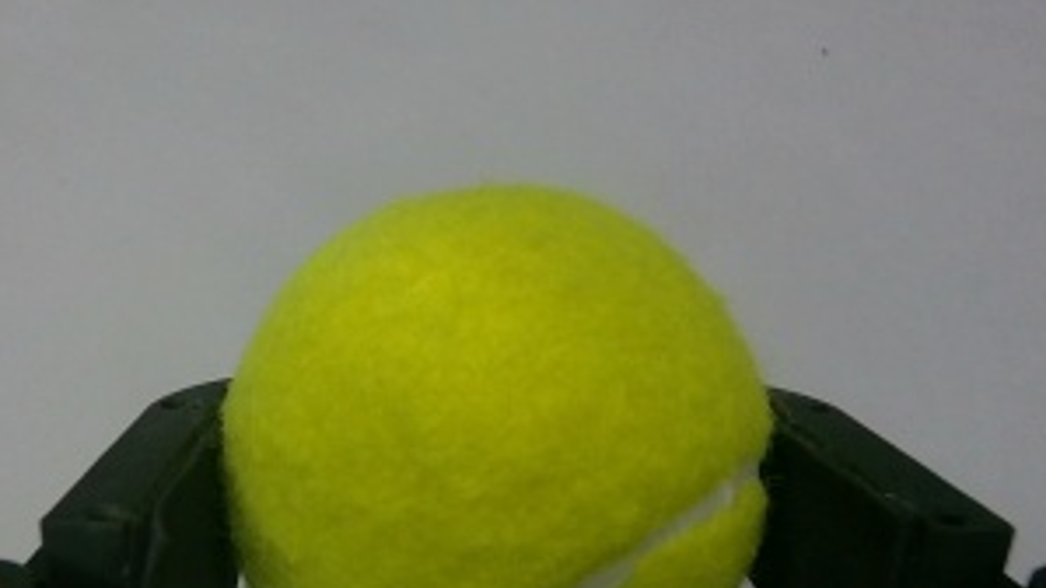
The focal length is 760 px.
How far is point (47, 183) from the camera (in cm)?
22.5
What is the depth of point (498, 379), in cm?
7.2
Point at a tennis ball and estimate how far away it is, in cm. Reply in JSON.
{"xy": [498, 414], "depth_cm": 7.1}
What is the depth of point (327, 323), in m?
0.078
